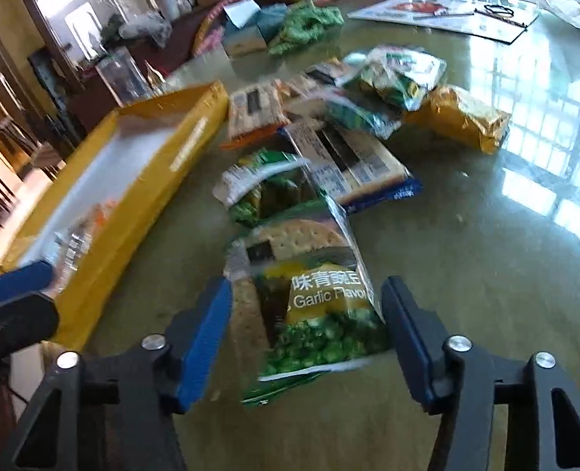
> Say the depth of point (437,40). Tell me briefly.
Measured from the camera, point (437,40) is 32.3 centimetres away.
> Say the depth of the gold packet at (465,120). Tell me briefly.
Measured from the camera, the gold packet at (465,120) is 17.9 centimetres away.
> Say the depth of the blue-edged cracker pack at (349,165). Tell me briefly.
Measured from the camera, the blue-edged cracker pack at (349,165) is 19.3 centimetres away.
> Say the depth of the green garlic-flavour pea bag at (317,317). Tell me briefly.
Measured from the camera, the green garlic-flavour pea bag at (317,317) is 11.3 centimetres away.
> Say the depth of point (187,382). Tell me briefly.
Measured from the camera, point (187,382) is 7.3 centimetres away.
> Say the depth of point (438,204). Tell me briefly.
Measured from the camera, point (438,204) is 20.8 centimetres away.
